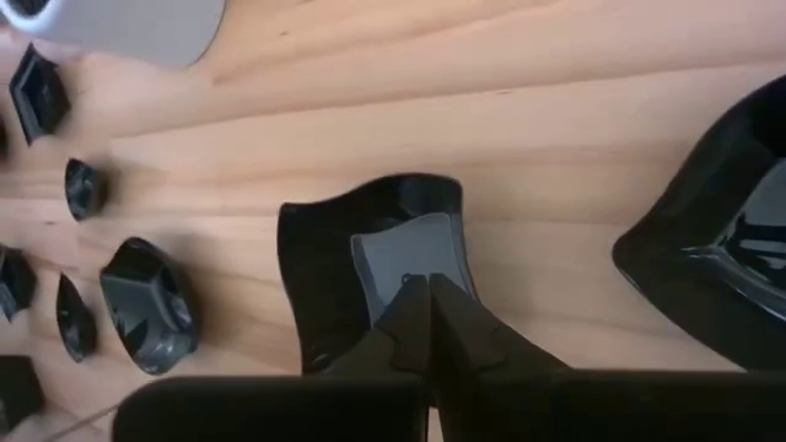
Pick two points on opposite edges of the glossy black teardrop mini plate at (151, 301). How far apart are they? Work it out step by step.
Real size ≈ 8.6 cm
Edge pixels: (121, 245), (178, 359)
Apparent size = sqrt((178 - 121)^2 + (359 - 245)^2) = 127 px
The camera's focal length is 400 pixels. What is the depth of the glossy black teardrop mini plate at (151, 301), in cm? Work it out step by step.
Depth = focal length * real size / apparent size = 400 * 8.6 / 127 = 27.1 cm
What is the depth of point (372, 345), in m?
0.066
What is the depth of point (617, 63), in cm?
13.8
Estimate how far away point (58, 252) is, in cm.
36.6
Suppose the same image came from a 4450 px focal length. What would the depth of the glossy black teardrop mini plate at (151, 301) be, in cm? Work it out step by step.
Depth = focal length * real size / apparent size = 4450 * 8.6 / 127 = 301.3 cm
